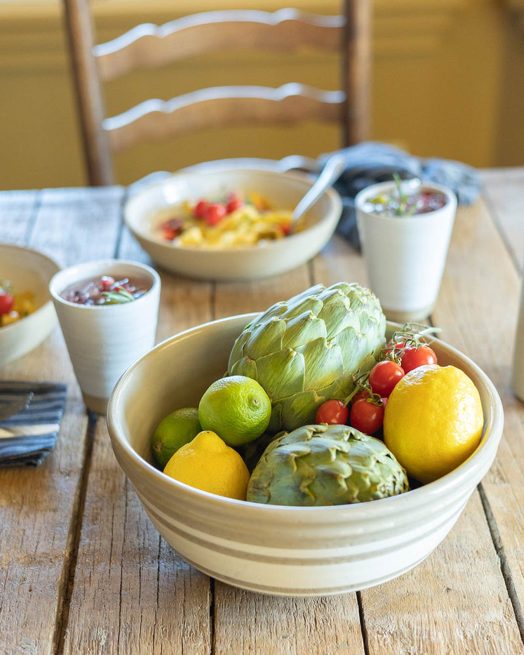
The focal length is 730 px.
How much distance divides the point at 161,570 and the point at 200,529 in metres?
0.13

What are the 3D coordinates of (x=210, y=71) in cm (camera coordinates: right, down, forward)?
(-18, -90, 256)

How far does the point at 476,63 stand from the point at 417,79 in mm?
221

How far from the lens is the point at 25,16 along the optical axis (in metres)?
2.41

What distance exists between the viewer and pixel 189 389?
28.1 inches

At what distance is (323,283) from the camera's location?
3.50ft

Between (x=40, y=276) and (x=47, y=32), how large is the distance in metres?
1.73

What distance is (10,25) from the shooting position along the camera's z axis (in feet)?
7.94

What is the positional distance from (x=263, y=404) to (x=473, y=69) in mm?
2417

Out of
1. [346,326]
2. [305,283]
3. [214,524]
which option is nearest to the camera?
[214,524]

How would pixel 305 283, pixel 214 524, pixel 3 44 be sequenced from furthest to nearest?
1. pixel 3 44
2. pixel 305 283
3. pixel 214 524

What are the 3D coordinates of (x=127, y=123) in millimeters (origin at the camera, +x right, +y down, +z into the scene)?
(-288, -438, 1557)

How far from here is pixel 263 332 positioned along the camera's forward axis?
24.6 inches

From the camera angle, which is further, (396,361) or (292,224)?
(292,224)

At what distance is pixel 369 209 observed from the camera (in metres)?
0.95

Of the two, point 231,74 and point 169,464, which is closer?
point 169,464

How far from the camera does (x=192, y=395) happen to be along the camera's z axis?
2.35ft

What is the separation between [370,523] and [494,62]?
254cm

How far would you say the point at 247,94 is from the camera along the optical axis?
1.64 meters

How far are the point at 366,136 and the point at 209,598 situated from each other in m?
1.31

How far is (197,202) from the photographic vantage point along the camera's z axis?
1.23m

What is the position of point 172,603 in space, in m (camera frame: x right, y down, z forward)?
(-0.07, 0.22, 0.57)
